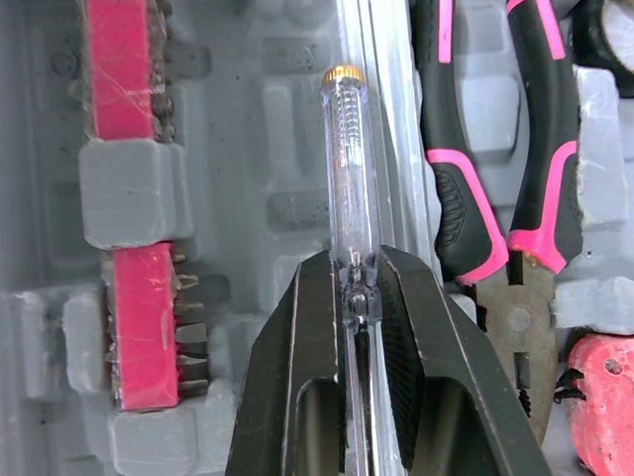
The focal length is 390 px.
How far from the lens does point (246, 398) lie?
0.059 meters

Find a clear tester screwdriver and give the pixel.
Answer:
(350,188)

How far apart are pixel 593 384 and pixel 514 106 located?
96 mm

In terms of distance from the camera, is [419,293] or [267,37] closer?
[419,293]

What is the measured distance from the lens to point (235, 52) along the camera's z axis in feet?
0.410

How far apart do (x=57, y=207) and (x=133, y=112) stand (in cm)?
3.9

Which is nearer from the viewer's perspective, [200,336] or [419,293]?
[419,293]

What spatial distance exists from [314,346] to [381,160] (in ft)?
0.226

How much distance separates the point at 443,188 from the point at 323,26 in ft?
0.219

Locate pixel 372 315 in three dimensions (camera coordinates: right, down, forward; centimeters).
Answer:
(1.4, 1.9, 9.6)

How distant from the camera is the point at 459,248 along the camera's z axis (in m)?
0.119

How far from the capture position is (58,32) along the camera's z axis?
119mm

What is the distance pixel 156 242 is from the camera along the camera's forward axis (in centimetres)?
10.8

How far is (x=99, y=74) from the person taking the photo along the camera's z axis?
0.349ft

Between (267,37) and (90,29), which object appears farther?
(267,37)

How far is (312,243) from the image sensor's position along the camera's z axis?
0.124 metres

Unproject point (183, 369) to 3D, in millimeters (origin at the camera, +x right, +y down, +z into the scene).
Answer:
(-38, 38, 112)

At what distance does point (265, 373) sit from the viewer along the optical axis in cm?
6.1
